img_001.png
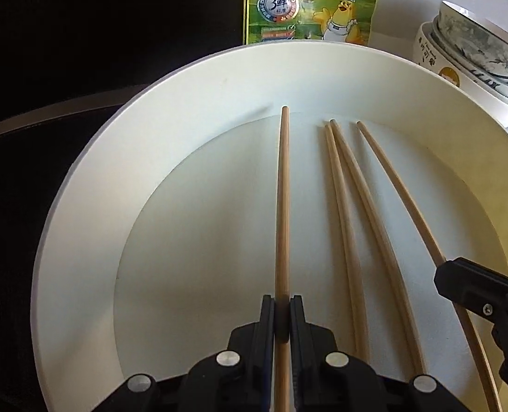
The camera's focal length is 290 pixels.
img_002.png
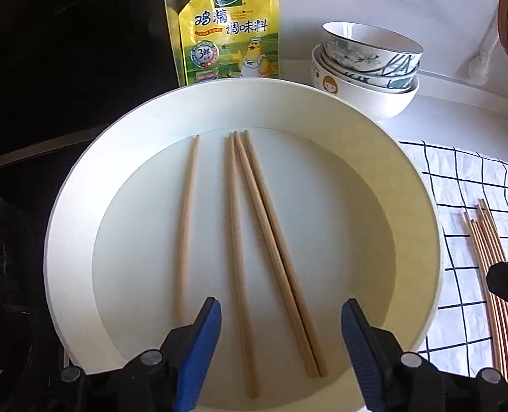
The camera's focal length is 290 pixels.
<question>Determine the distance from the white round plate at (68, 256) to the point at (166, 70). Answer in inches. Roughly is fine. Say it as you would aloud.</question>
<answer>nine inches</answer>
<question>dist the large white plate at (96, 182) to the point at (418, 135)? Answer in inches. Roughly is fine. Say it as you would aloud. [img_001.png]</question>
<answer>eight inches</answer>
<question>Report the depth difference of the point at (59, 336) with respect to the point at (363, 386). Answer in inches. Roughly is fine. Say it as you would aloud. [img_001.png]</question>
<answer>one inch</answer>
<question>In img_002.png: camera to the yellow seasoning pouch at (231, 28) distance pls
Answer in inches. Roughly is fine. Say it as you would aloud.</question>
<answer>twelve inches</answer>
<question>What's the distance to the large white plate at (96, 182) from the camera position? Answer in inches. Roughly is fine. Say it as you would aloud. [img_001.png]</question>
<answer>five inches</answer>
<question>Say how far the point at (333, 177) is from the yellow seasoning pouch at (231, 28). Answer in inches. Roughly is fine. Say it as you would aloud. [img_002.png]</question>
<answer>nine inches</answer>
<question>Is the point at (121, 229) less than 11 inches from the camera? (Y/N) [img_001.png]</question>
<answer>Y</answer>
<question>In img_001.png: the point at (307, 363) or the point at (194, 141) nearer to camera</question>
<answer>the point at (307, 363)</answer>
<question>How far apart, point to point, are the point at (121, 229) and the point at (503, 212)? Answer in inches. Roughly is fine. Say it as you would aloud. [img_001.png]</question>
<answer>ten inches</answer>
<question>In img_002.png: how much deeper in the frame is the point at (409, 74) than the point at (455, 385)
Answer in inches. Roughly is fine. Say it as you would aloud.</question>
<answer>eight inches</answer>
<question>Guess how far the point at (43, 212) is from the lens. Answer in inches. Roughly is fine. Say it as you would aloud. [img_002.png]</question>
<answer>eleven inches</answer>
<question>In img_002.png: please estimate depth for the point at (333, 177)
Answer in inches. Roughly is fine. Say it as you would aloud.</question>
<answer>ten inches</answer>
